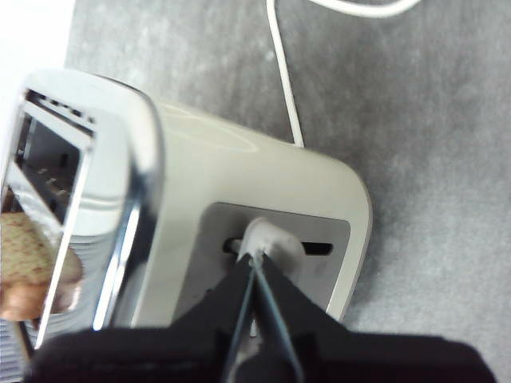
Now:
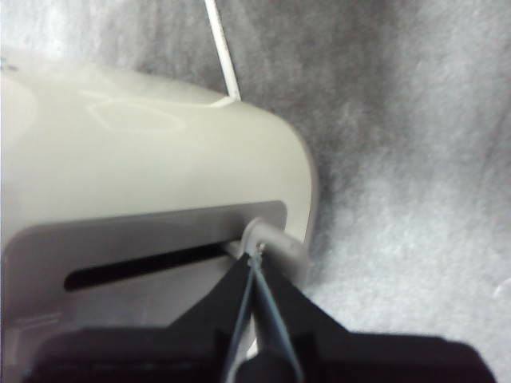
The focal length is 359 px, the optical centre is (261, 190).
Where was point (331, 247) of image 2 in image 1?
[379, 270]
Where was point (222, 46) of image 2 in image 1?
[291, 109]
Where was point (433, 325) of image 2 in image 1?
[468, 334]
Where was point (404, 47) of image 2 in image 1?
[444, 118]
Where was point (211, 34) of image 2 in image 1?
[282, 99]
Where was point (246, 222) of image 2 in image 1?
moved
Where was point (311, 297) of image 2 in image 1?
[359, 313]
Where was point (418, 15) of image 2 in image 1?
[455, 96]
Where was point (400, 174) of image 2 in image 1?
[440, 211]
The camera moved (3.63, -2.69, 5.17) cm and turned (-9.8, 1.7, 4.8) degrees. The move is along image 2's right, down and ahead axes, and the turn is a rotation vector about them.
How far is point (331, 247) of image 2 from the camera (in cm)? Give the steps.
Same point in image 1: (379, 270)
Lens distortion: small
Without the rotation = (379, 270) rotated by (9.8, -1.7, -4.8) degrees = (369, 198)
Parallax in y = 198 - 247 = -49 px
Pixels from centre = 198 - 190 = 8 px
Depth = (focal length * move down - pixels from centre * move ahead) / parallax = (359 * (-2.69) - 8 * 5.17) / (-49) = (-965.71 - 41.36) / (-49) = -1007.07 / (-49) = 20.6 cm
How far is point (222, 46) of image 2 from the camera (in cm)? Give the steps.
Same point in image 1: (291, 109)
Lens distortion: small
Without the rotation = (291, 109) rotated by (9.8, -1.7, -4.8) degrees = (272, 40)
Parallax in x = 272 - 222 = 50 px
Pixels from centre = 272 - 261 = 11 px
Depth = (focal length * move right - pixels from centre * move ahead) / parallax = (359 * 3.63 - 11 * 5.17) / 50 = (1303.17 - 56.87) / 50 = 1246.3 / 50 = 24.9 cm
